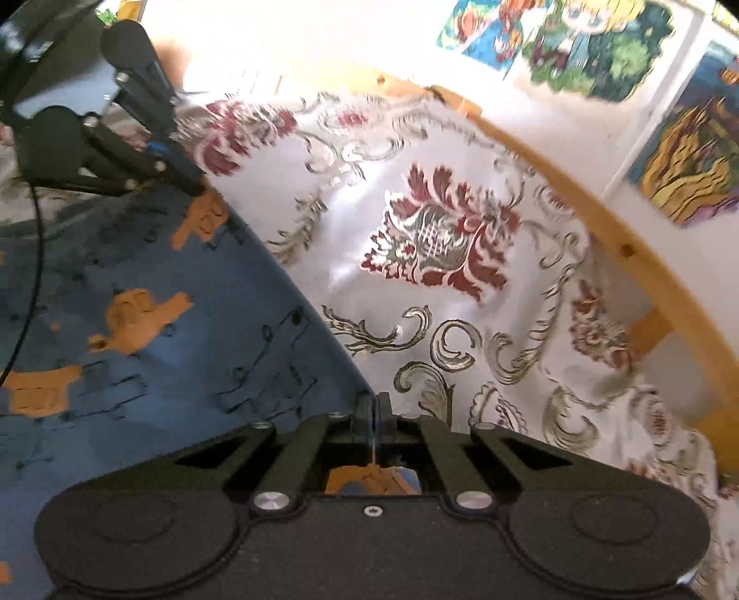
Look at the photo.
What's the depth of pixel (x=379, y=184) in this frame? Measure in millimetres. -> About 326 mm
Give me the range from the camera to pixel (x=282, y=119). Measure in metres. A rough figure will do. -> About 0.33 m
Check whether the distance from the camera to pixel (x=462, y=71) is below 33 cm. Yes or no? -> No
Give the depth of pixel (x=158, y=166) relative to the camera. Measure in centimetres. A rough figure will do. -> About 19 cm
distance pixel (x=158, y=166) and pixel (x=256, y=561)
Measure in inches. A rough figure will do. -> About 9 in
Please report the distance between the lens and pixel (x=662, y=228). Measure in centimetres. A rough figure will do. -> About 37 cm
